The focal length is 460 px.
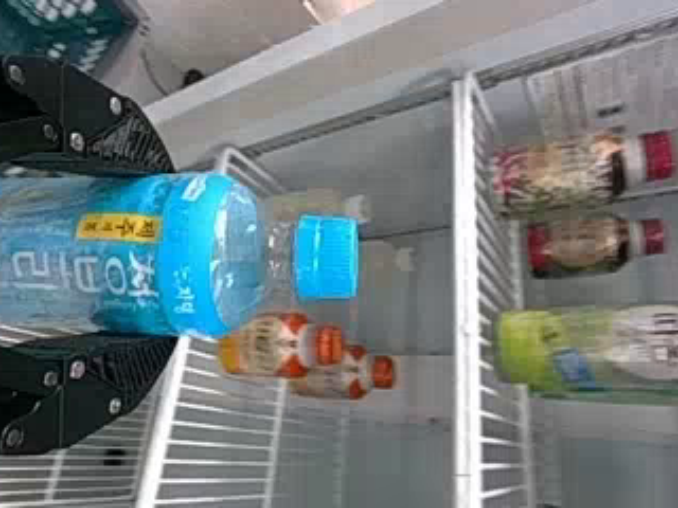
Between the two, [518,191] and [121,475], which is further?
[121,475]

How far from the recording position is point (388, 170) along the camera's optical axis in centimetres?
57.1

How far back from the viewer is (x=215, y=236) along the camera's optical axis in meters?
0.154

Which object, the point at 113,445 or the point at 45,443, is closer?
the point at 45,443

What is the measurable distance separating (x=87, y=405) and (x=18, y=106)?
0.282ft

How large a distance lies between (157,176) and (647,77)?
0.417 meters

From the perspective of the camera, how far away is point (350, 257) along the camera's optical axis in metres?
0.168

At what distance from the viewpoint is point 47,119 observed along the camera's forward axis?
4.81 inches

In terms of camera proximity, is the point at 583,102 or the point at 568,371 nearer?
the point at 568,371

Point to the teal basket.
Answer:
(113, 41)

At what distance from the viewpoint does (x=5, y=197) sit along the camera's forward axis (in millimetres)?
166

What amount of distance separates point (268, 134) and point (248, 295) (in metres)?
0.388

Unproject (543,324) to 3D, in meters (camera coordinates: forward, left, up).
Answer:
(0.333, -0.146, -0.051)

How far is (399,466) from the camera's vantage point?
0.631 metres

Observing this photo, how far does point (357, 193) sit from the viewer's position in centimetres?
63.0

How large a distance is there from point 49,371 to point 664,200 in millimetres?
657

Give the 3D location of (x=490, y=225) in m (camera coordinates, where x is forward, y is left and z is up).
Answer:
(0.403, -0.131, 0.025)

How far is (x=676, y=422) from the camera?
19.40 inches
